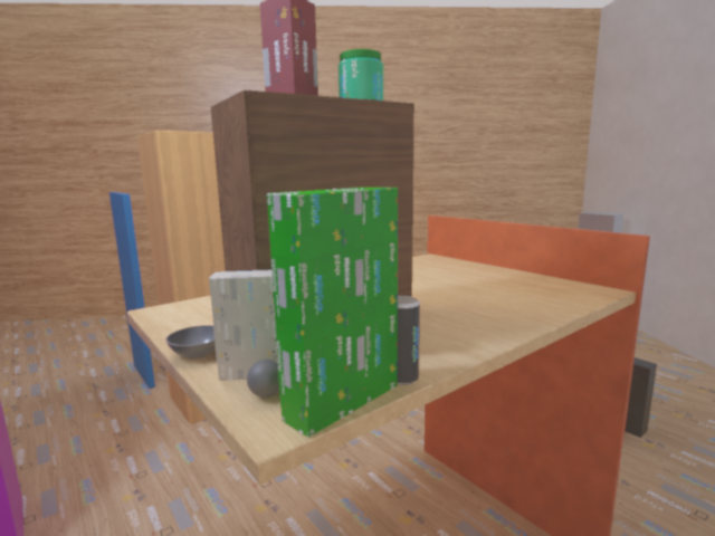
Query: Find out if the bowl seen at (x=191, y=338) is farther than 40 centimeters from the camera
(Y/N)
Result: Y
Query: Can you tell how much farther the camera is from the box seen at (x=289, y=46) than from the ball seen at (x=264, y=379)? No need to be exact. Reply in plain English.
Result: It's 16 centimeters deeper.
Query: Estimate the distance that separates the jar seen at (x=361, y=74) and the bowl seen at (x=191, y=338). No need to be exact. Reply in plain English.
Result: Approximately 60 centimeters.
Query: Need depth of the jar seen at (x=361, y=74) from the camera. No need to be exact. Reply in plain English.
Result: The camera is 80 centimeters from the jar seen at (x=361, y=74).
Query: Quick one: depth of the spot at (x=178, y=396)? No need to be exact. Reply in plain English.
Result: Roughly 228 centimeters from the viewpoint.
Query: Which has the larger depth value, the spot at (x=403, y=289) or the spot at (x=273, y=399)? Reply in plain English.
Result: My answer is the spot at (x=403, y=289).
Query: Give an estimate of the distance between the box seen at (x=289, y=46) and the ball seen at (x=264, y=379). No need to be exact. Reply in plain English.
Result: Around 58 centimeters.
